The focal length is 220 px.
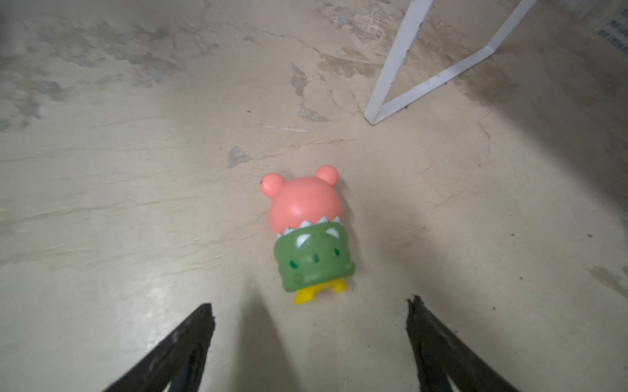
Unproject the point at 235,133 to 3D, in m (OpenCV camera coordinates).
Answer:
(-0.058, -0.043, 0.173)

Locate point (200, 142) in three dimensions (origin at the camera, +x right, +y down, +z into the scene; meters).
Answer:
(-0.082, -0.035, 0.166)

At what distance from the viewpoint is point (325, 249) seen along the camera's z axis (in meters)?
0.103

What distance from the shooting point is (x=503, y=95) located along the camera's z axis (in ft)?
0.757

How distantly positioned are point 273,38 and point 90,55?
16.1 centimetres

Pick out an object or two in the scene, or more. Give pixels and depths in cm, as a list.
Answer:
- floor (118, 162): 15.2 cm
- pink-and-green toy (307, 237): 10.4 cm

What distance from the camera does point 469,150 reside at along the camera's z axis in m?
0.193

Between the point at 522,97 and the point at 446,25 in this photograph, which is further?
the point at 446,25

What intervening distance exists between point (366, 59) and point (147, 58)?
0.207m

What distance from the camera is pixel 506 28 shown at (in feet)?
0.782

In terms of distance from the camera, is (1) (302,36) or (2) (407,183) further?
(1) (302,36)

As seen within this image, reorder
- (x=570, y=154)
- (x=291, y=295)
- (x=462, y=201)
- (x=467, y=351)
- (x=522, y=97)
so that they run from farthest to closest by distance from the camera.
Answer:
(x=522, y=97) → (x=570, y=154) → (x=462, y=201) → (x=291, y=295) → (x=467, y=351)

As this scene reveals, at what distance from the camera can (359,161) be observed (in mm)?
175

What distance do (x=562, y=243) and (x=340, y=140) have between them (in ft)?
0.595

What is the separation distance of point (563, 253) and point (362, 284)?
15.6 centimetres

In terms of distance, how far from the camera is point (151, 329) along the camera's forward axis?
0.116 meters

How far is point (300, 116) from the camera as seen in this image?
188 millimetres

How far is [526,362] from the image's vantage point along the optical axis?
0.129 meters
